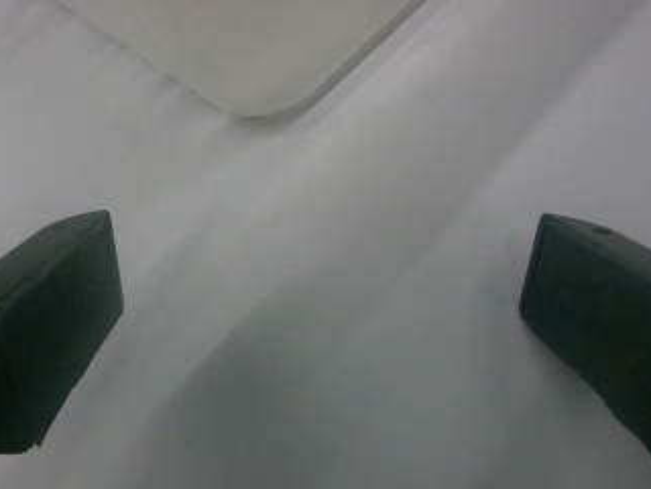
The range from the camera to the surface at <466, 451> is 94 millimetres.
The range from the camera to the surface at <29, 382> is 59 millimetres.
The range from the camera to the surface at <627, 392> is 64 millimetres.
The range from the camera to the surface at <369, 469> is 96 millimetres.
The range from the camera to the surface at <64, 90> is 188 millimetres.
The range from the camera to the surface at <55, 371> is 66 millimetres.
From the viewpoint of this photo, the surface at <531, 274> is 81 millimetres away.
